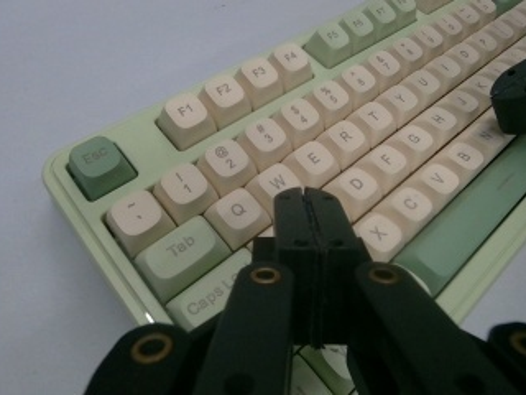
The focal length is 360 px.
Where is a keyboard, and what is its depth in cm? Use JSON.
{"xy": [350, 114], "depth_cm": 15.8}
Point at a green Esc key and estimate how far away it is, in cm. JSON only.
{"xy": [101, 168], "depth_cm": 12.4}
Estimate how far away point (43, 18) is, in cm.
23.0
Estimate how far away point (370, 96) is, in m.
0.165
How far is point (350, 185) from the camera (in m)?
0.136
